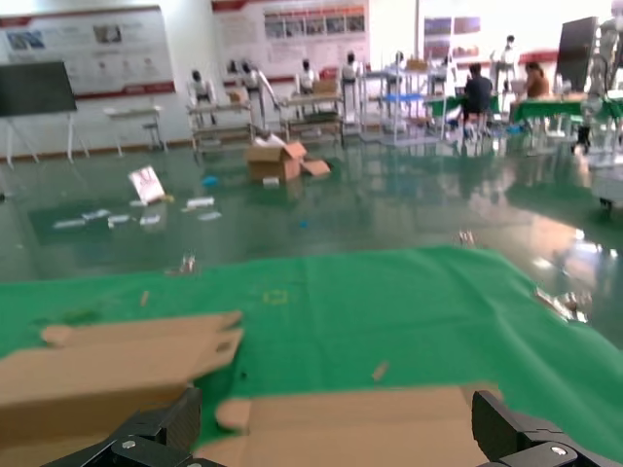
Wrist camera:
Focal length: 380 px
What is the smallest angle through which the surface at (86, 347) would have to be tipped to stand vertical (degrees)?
Approx. 77°
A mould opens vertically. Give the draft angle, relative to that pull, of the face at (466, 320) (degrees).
Approx. 90°
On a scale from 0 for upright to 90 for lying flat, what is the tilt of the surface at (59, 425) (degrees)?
Approx. 9°
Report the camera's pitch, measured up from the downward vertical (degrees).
Approx. 70°
